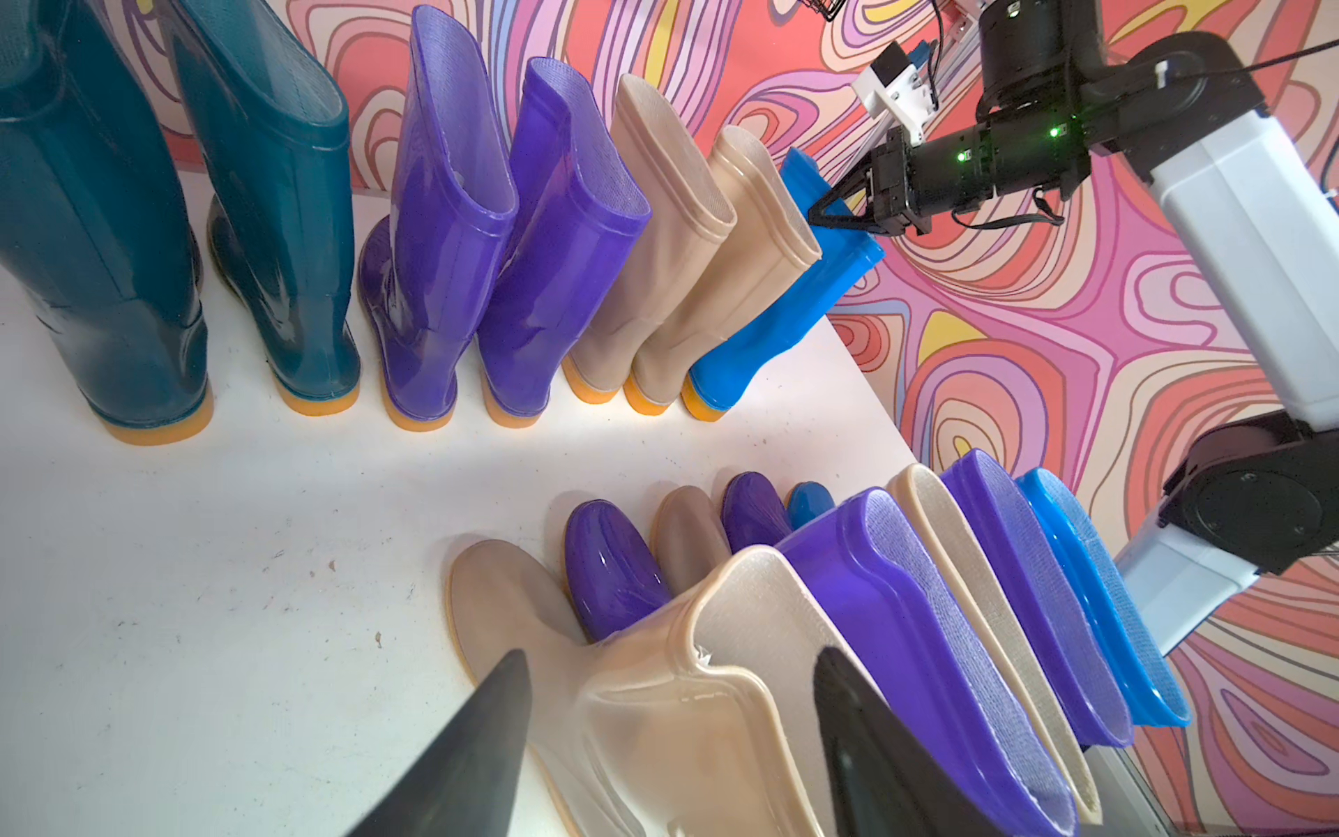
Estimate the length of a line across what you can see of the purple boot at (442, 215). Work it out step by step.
True size ≈ 28.3 cm
Edge pixels: (398, 424), (478, 46)
Size in pixels = √((478 − 398)² + (424 − 46)²) = 386 px
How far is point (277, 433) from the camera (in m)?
0.38
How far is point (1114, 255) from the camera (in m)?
0.60
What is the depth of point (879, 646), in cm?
24.2
